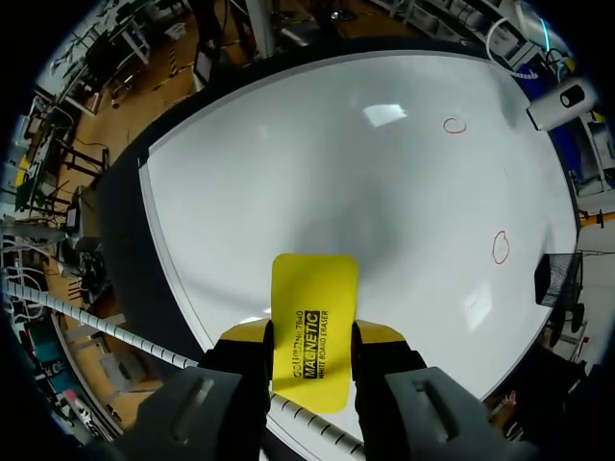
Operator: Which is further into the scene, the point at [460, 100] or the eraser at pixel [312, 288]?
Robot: point at [460, 100]
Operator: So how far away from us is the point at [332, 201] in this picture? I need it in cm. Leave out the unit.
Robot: 17.8
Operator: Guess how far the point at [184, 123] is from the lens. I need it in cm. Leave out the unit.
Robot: 18.5
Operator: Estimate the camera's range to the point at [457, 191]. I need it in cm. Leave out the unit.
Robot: 18.0
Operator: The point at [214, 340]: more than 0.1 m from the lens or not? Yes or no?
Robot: yes
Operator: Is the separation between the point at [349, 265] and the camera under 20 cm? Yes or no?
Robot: yes
